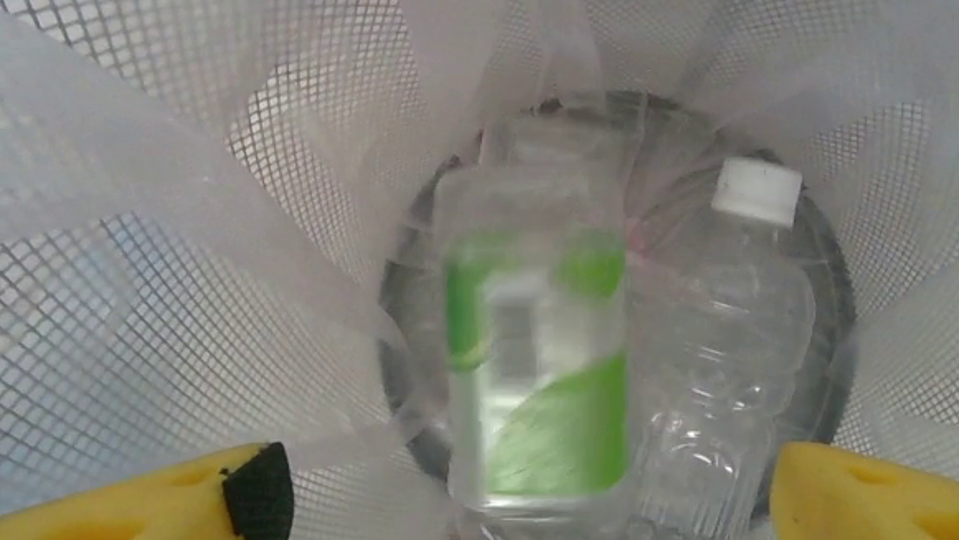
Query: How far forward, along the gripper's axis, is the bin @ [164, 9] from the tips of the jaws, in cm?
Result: 4.4 cm.
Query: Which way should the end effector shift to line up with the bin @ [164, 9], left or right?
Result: Left.
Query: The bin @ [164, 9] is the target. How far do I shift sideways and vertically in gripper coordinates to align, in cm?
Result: 6.1 cm to the left; 5.9 cm up.
